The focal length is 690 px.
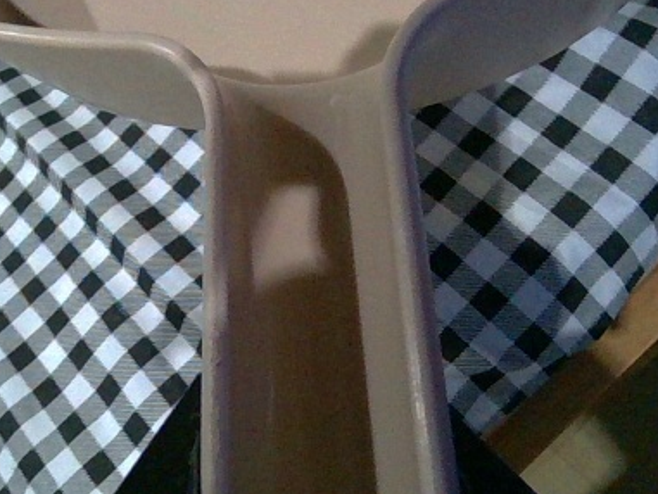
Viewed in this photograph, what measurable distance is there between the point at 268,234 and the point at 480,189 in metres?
0.166

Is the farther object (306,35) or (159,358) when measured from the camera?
(159,358)

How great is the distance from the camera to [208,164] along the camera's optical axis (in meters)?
0.089

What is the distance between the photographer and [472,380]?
24.7 centimetres

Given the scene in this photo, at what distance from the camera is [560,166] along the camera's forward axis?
0.253 m

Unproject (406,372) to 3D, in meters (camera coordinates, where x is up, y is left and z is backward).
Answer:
(-0.014, -0.009, -0.079)

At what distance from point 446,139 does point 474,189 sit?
2.2 centimetres

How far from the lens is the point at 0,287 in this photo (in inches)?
11.54

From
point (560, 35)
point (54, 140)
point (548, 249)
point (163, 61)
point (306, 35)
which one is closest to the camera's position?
point (163, 61)

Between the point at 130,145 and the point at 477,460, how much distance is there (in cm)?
25.4

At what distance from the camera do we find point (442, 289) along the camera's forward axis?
0.249m

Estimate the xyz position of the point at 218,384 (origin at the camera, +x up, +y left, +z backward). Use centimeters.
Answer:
(-1.6, 1.3, -7.9)

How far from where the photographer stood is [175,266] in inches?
10.62

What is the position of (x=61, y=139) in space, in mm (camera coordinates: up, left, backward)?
(50, 124, -309)

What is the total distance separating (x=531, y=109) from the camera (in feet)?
0.853

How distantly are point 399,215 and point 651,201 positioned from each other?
196 mm

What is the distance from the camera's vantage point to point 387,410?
0.274ft

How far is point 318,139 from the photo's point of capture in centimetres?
10.9

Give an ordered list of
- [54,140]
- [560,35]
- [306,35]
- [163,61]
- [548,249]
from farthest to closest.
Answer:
1. [54,140]
2. [548,249]
3. [306,35]
4. [560,35]
5. [163,61]

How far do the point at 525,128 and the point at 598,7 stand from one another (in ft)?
0.479

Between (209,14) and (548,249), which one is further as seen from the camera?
(548,249)

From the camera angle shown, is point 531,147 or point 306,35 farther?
point 531,147

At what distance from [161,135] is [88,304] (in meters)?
0.081
